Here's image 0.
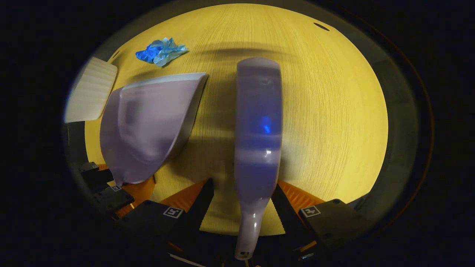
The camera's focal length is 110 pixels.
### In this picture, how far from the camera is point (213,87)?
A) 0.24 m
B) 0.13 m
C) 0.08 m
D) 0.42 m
B) 0.13 m

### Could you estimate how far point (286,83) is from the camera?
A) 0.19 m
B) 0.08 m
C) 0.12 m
C) 0.12 m

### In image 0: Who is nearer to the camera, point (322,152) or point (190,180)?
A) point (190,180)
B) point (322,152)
B) point (322,152)

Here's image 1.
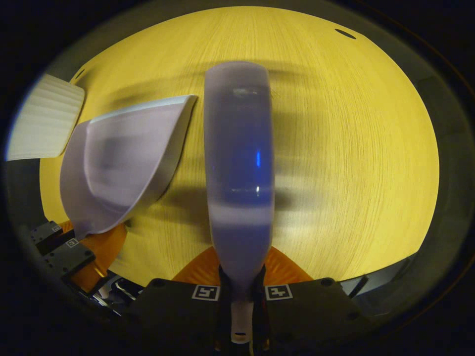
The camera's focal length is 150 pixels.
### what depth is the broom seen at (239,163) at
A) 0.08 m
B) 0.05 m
A) 0.08 m

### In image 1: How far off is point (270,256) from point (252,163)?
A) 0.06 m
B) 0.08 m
B) 0.08 m

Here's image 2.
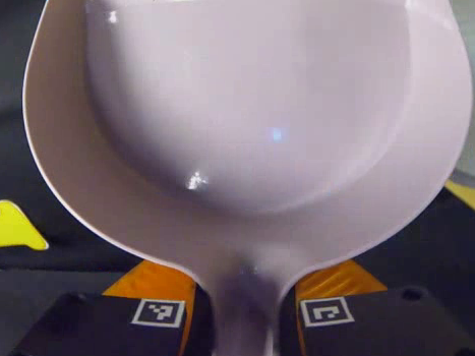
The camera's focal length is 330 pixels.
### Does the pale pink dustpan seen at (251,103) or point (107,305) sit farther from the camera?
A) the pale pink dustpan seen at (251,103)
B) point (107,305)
A) the pale pink dustpan seen at (251,103)

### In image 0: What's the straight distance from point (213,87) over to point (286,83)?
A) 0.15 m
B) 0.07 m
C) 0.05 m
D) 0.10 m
D) 0.10 m

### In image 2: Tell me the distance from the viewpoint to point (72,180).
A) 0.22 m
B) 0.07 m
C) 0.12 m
C) 0.12 m

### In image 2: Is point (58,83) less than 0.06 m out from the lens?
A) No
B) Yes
A) No

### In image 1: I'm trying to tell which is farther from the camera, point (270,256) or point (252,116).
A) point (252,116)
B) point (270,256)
B) point (270,256)

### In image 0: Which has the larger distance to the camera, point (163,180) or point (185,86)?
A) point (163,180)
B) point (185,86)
A) point (163,180)

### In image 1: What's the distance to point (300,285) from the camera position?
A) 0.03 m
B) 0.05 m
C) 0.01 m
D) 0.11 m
B) 0.05 m

